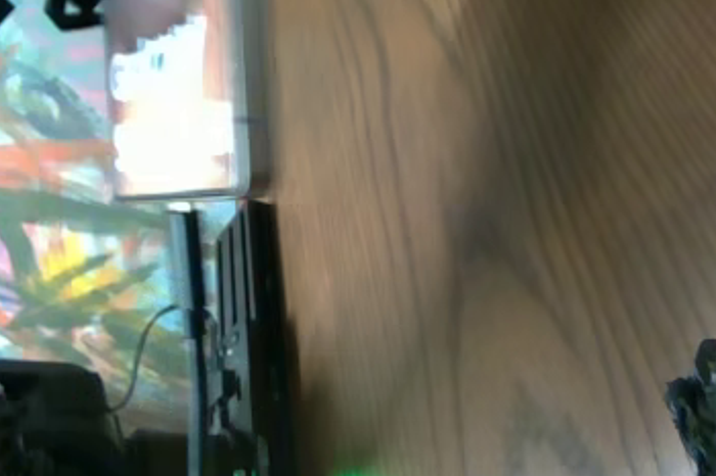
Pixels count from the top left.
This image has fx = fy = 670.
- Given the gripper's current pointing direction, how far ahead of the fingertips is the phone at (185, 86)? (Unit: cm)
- 5.9 cm.
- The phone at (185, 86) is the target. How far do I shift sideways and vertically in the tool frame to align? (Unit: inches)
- 1.1 in to the left / 1.2 in up.
